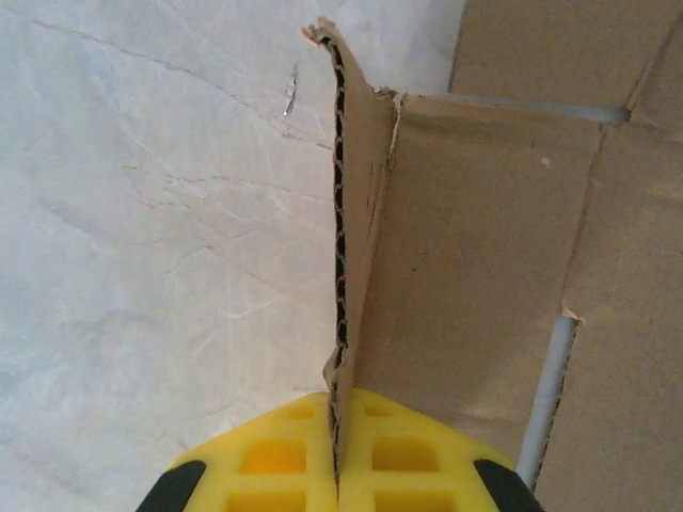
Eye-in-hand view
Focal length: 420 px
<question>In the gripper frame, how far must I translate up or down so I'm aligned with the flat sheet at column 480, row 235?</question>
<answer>29 millimetres up</answer>
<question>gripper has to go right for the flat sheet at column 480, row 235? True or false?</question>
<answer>true</answer>
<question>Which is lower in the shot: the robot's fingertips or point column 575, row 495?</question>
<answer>point column 575, row 495</answer>
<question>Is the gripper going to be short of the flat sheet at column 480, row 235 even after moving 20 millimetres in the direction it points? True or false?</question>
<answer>true</answer>
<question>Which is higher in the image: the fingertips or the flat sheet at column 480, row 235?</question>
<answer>the flat sheet at column 480, row 235</answer>
